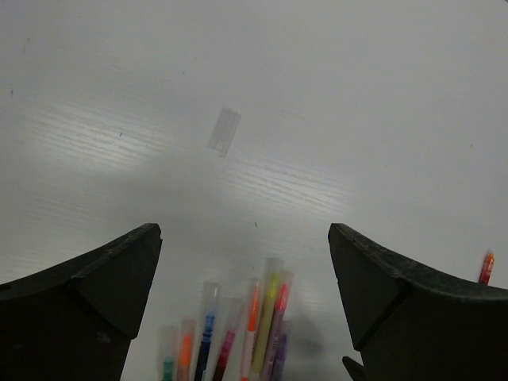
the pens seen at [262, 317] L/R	right
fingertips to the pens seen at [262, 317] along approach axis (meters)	0.020
